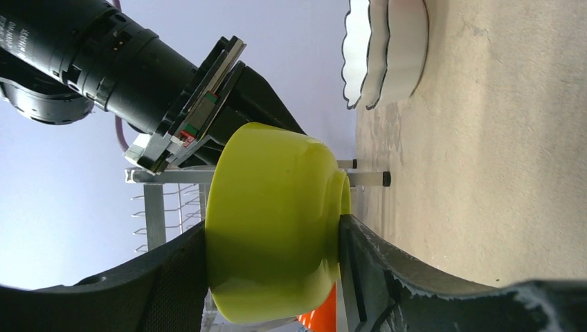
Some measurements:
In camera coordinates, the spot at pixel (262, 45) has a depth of 69.1 cm.
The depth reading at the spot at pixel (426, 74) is 30.4 cm.
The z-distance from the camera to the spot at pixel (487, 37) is 20.4 cm.
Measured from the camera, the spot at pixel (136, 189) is 75.2 cm away.
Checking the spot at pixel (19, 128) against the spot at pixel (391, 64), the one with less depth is the spot at pixel (391, 64).
